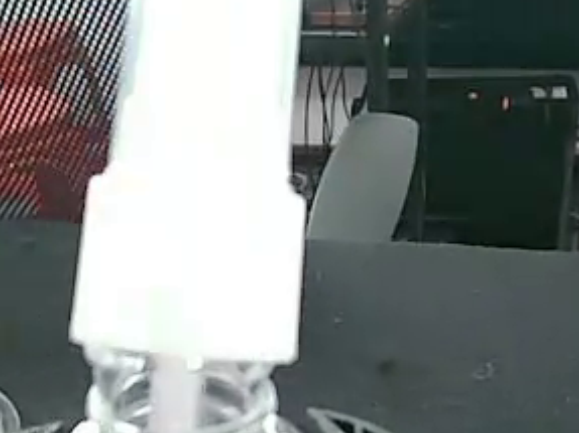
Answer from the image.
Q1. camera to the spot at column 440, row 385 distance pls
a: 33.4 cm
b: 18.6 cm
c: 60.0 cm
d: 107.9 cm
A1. a: 33.4 cm

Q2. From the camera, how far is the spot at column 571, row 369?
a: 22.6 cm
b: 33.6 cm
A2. b: 33.6 cm

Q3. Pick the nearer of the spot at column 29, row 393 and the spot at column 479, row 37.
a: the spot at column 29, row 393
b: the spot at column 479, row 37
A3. a: the spot at column 29, row 393

